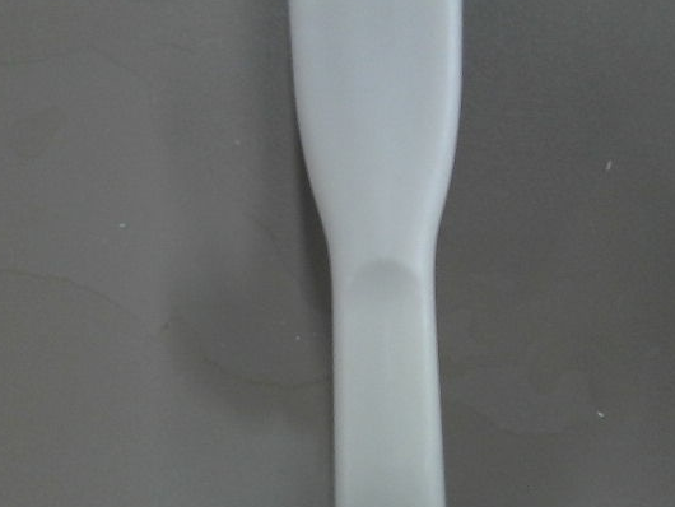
By my estimate, the point at (459, 322) is 19.6 centimetres from the camera.
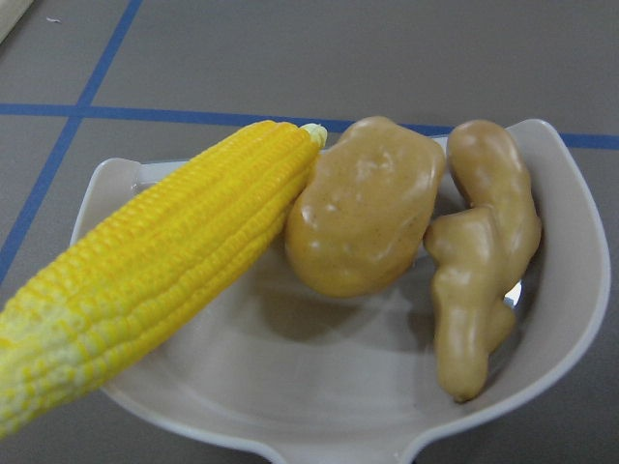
By my estimate, the point at (152, 68) is 31.7 centimetres from the camera.
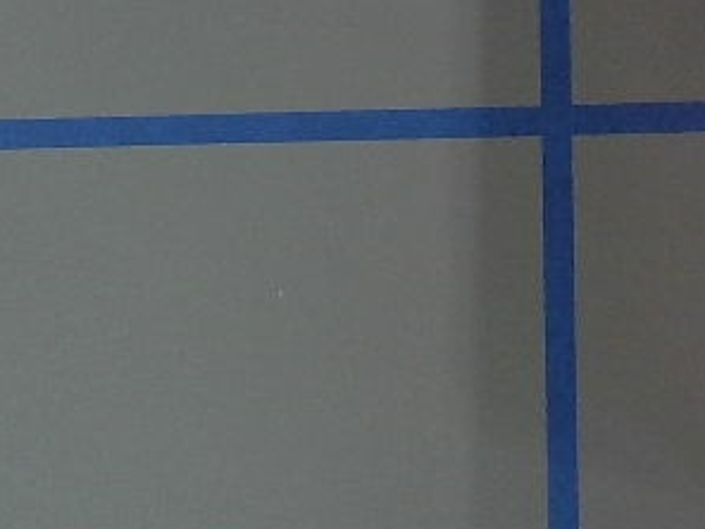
By my estimate, the point at (272, 13) is 36.1 centimetres from the camera.
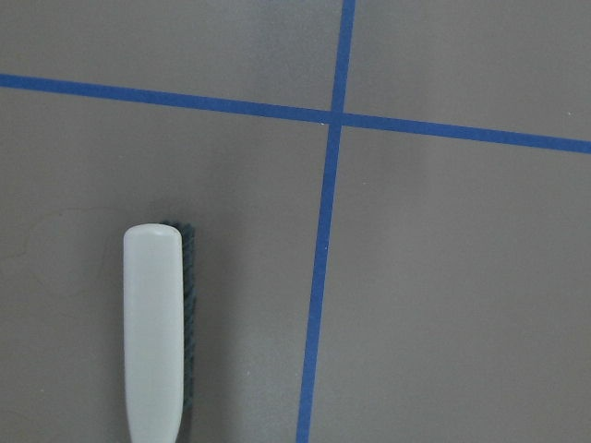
By my estimate, the point at (560, 80) is 33.9 centimetres from the camera.
